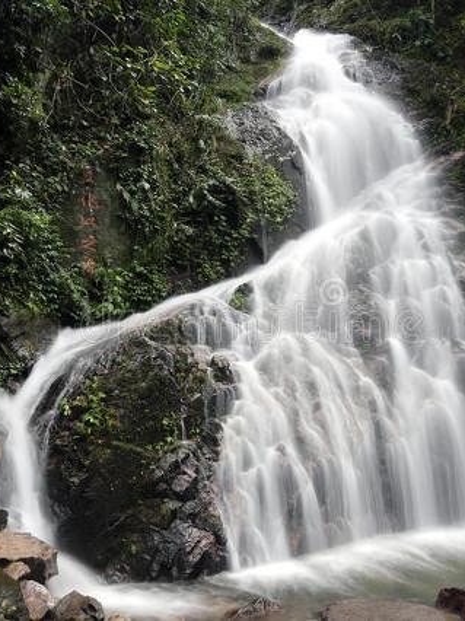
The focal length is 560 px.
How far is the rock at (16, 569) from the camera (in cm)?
474.2
